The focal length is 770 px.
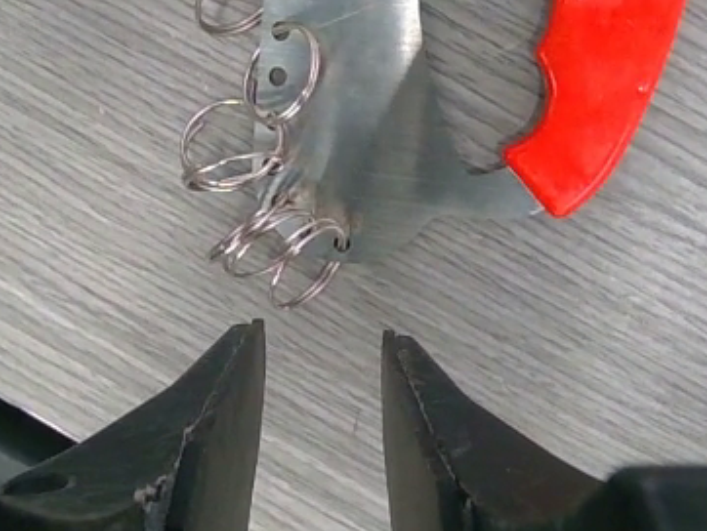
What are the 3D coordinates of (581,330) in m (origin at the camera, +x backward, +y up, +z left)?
(-0.178, -0.015, -0.052)

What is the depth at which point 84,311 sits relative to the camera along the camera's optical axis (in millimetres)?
192

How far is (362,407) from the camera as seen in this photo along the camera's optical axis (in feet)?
0.62

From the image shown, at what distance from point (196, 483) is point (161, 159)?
0.12 meters

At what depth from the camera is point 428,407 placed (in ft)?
0.34

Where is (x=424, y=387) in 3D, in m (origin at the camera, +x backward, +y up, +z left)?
(-0.112, -0.018, -0.010)

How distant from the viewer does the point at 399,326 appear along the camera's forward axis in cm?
18.3

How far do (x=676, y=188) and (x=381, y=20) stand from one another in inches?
2.93

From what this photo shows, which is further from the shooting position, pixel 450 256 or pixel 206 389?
pixel 450 256

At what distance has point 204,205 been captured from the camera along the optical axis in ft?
0.60

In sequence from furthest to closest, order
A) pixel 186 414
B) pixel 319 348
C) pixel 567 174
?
pixel 319 348, pixel 567 174, pixel 186 414

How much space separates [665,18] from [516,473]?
11.5cm

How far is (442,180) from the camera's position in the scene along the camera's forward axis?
173 mm

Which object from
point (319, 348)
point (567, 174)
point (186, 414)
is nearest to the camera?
point (186, 414)

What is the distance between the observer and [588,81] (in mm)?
161

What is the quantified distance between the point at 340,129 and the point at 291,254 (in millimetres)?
32

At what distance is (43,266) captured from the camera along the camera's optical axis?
0.19m

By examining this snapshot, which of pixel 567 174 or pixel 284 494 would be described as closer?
pixel 567 174

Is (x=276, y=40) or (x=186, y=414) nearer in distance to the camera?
(x=186, y=414)

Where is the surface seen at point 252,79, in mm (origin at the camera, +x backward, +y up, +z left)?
(-174, 43, 23)

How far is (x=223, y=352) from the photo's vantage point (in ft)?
0.42

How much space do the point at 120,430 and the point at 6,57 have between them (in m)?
0.12

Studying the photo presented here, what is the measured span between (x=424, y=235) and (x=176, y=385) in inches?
3.25
